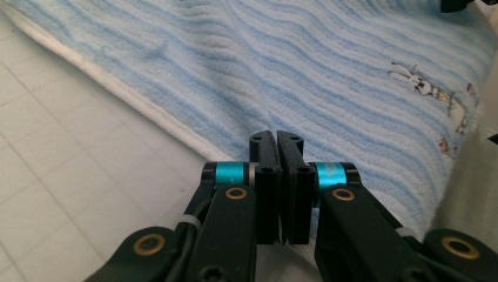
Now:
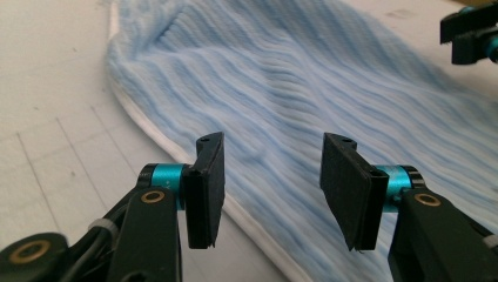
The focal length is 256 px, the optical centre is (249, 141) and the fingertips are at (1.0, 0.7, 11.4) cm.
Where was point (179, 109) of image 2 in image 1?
[74, 18]
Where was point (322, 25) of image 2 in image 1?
out of view
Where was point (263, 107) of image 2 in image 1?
[168, 12]
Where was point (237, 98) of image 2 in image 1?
[140, 6]
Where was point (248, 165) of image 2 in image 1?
[148, 61]
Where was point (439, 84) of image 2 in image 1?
out of view
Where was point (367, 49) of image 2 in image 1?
out of view
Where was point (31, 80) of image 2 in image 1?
out of view
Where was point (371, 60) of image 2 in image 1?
out of view
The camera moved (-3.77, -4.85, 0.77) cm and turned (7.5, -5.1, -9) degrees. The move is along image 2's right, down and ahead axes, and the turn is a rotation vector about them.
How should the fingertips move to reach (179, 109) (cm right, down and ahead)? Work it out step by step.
Match in image 1: (74, 18)
Lens distortion: small
Corrected for the turn = (74, 18) rotated by (-7.5, 5.1, 9) degrees = (130, 41)
Disparity in y = 41 - 109 = -68 px
Pixels from centre = 41 - 141 = -100 px
Depth = (focal length × move down - pixels from centre × move ahead) / disparity = (256 × (-4.85) - (-100) × 0.77) / (-68) = (-1241.6 - (-77)) / (-68) = -1164.6 / (-68) = 17.1 cm
Right of the camera = (x - centre x) × depth / focal length = (179 - 249) × 17.1 / 256 = -4.7 cm
Down from the camera = (y - centre y) × depth / focal length = (109 - 141) × 17.1 / 256 = -2.1 cm
Offset = (right, down, depth) - fingertips = (-4.7, -2.1, 17.1) - (1.0, 0.7, 11.4) = (-5.7, -2.8, 5.7) cm
Between the fingers? no
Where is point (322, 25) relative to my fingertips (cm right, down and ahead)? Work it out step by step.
Match in image 1: out of view, so can't triangulate
Estimated depth ≈ 22.8 cm
Right of the camera = (x - centre x) × depth / focal length = (322 - 249) × 22.8 / 256 = 6.5 cm
Down from the camera = (y - centre y) × depth / focal length = (25 - 141) × 22.8 / 256 = -10.3 cm
Offset = (right, down, depth) - fingertips = (6.5, -10.3, 22.8) - (1.0, 0.7, 11.4) = (5.5, -11.0, 11.4) cm
Between the fingers? no
